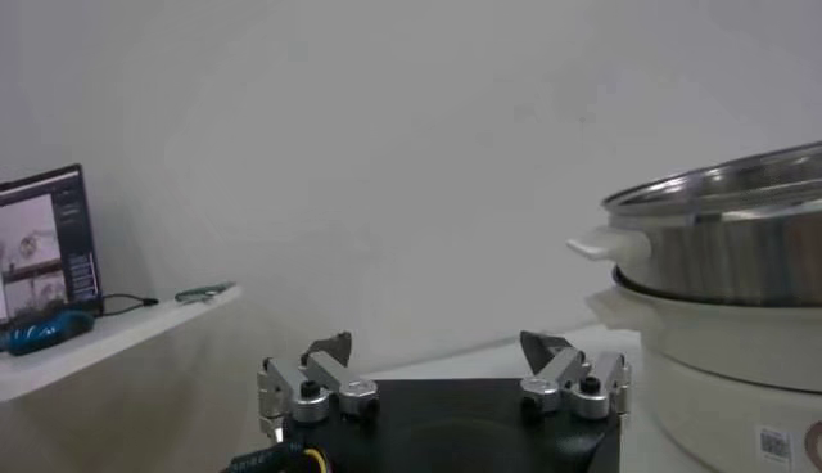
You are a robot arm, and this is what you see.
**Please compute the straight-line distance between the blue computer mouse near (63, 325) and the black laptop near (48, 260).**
33 cm.

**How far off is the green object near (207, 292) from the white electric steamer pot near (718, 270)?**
57 cm.

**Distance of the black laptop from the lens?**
69 cm.

